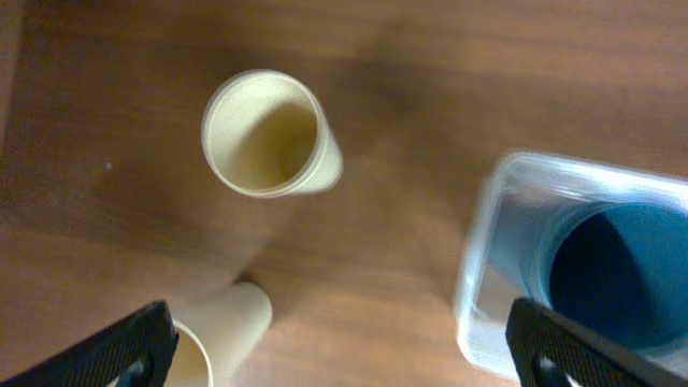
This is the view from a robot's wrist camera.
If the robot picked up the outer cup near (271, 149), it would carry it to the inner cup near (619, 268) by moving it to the right in the frame.
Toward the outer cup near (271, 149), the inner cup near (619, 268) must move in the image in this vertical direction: up.
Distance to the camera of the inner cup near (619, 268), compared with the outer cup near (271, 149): closer.
